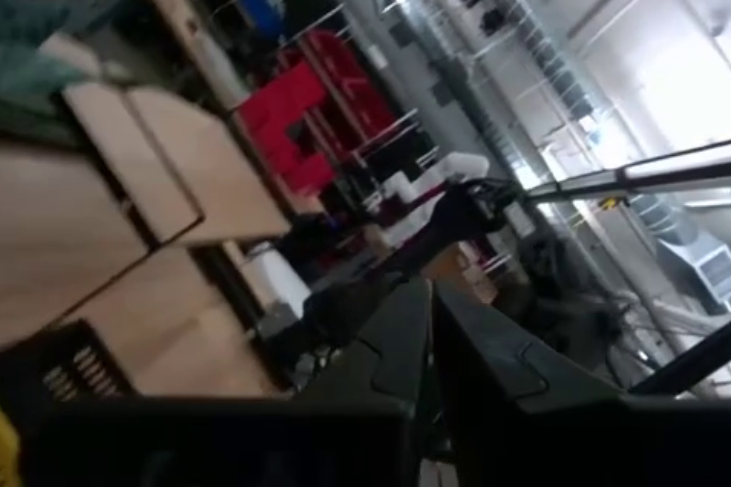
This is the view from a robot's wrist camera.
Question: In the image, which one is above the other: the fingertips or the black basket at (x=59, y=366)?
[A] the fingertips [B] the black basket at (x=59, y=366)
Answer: [A] the fingertips

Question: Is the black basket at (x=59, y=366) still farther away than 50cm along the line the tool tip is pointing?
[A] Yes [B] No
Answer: [B] No

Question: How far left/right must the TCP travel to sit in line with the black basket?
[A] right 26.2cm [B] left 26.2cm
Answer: [B] left 26.2cm

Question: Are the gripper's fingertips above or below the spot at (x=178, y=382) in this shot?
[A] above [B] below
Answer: [A] above

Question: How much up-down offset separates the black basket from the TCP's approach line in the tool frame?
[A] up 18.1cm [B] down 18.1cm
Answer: [B] down 18.1cm

